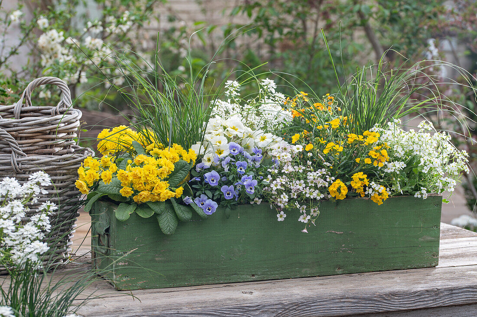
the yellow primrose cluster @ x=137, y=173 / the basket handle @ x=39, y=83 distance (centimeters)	32.7
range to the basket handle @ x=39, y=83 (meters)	1.310
